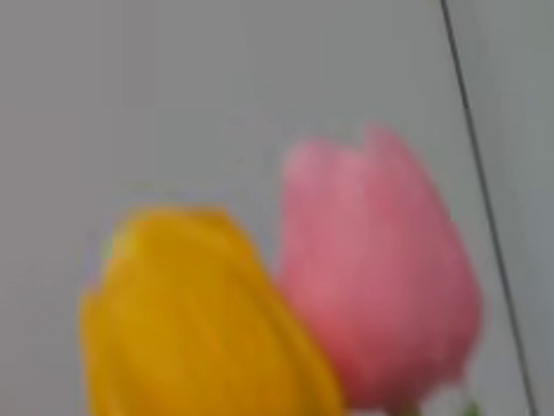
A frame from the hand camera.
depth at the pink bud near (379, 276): 0.214 m
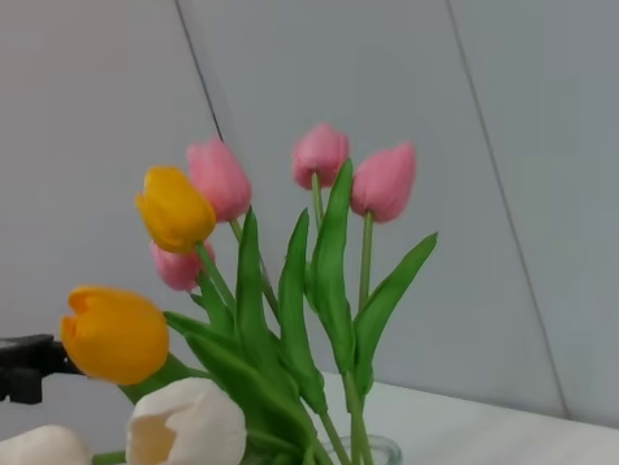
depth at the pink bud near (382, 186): 0.412 m
